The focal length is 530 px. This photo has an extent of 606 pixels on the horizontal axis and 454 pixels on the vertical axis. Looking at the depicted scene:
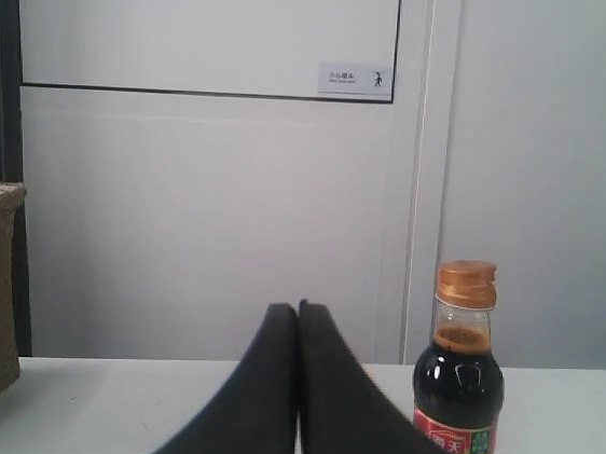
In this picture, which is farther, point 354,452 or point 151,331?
point 151,331

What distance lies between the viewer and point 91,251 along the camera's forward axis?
113.4cm

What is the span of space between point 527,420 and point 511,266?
570mm

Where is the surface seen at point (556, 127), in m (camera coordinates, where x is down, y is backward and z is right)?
(-0.204, -1.103, 0.520)

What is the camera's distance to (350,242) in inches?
45.12

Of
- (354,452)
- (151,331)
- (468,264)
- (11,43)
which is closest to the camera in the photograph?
(354,452)

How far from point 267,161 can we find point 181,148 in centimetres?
18.1

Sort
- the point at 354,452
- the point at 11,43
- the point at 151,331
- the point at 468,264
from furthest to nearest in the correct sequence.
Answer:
the point at 151,331 → the point at 11,43 → the point at 468,264 → the point at 354,452

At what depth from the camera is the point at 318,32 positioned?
1058mm

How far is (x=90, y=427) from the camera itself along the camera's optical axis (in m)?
0.580

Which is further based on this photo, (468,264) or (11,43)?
(11,43)

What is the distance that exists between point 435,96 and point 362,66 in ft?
0.525

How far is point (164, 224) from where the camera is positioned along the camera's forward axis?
1125 mm

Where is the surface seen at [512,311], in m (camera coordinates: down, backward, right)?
(0.182, -1.188, 0.457)

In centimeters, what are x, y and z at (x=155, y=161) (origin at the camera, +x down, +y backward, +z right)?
(-13.7, -109.7, -30.7)

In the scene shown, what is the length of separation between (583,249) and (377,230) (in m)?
0.440

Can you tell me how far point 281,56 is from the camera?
1.065 m

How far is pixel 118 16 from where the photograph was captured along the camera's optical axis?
1.038 meters

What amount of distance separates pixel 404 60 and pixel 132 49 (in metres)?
0.552

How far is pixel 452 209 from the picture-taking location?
3.721 ft

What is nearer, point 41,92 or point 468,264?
point 468,264

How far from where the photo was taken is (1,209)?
0.536m

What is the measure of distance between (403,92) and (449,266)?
0.765 metres
